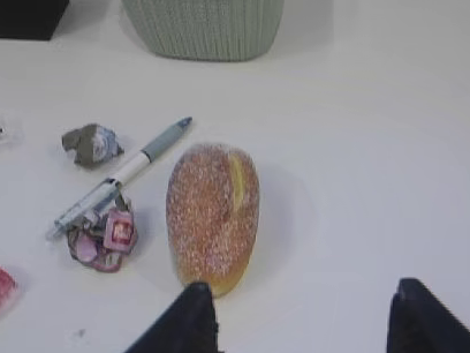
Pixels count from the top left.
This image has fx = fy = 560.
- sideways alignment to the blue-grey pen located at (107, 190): left 13.9 cm
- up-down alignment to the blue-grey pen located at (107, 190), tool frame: down 11.2 cm
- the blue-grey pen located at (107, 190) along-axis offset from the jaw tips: 28.7 cm
